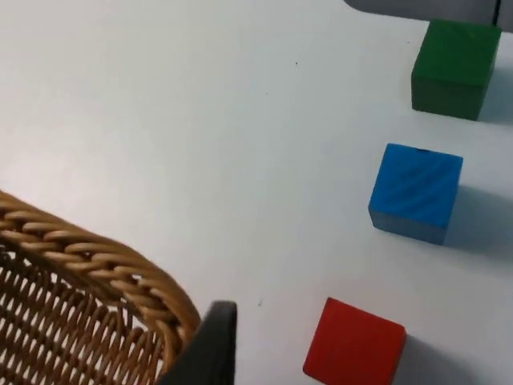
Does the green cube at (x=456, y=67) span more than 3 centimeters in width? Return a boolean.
True
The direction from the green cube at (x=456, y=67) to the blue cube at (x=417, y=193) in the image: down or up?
down
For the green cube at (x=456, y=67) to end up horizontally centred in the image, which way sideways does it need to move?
left
